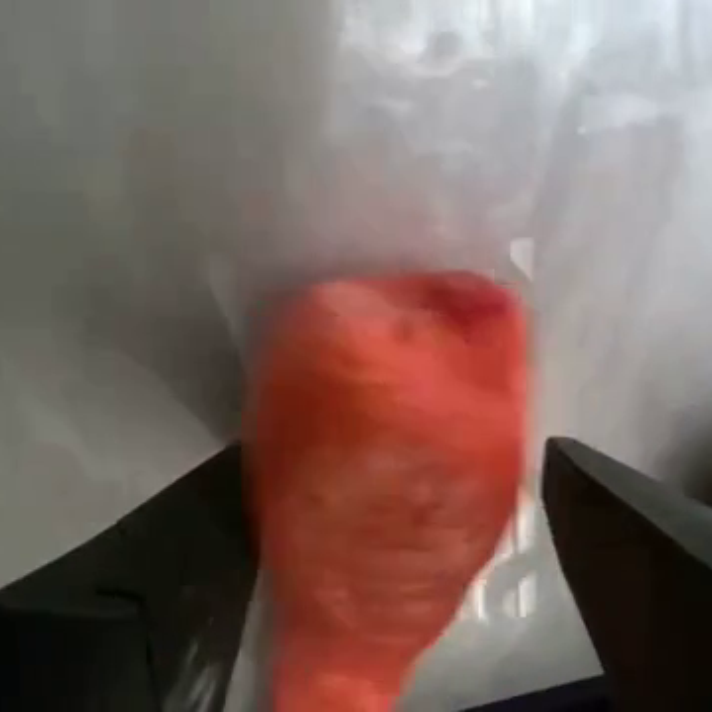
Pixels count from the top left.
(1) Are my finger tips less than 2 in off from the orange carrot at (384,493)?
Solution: yes
